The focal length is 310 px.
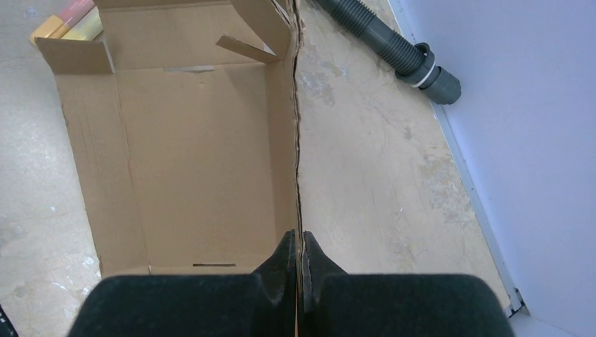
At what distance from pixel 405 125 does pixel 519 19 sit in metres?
0.22

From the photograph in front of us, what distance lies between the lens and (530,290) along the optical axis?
23.64 inches

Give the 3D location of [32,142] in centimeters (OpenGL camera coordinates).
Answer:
(-34.8, 3.9, -38.7)

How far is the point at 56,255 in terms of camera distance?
391mm

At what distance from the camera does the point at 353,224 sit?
0.51m

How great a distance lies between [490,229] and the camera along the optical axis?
60.1 cm

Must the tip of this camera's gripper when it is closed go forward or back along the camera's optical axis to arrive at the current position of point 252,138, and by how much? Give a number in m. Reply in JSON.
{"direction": "forward", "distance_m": 0.225}

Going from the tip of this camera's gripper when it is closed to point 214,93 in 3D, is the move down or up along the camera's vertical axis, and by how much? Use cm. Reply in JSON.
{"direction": "up", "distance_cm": 12.0}

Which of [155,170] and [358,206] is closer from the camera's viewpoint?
[155,170]

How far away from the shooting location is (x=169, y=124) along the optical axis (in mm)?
365

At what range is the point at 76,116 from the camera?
1.156ft

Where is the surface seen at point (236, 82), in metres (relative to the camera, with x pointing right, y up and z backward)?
(-0.079, 0.106, -0.357)

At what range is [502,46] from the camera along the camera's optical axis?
44.9 centimetres

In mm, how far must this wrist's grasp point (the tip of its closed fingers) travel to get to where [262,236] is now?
261

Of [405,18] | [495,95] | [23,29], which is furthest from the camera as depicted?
[405,18]

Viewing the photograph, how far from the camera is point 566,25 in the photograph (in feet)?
1.23

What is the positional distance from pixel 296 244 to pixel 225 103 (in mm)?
283

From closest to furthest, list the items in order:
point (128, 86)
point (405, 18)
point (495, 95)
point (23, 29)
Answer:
1. point (128, 86)
2. point (23, 29)
3. point (495, 95)
4. point (405, 18)

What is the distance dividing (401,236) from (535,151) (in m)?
0.25

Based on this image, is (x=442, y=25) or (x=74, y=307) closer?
(x=74, y=307)

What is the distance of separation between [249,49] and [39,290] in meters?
0.40

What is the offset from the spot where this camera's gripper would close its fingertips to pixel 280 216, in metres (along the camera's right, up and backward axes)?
(-0.028, -0.030, -0.243)

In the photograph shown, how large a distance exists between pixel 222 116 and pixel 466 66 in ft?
1.37

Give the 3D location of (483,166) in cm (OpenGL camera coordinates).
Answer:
(33.9, 1.1, -57.2)

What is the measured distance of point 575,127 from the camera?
1.351 feet

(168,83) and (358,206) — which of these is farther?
(358,206)

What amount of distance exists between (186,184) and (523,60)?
0.50 metres
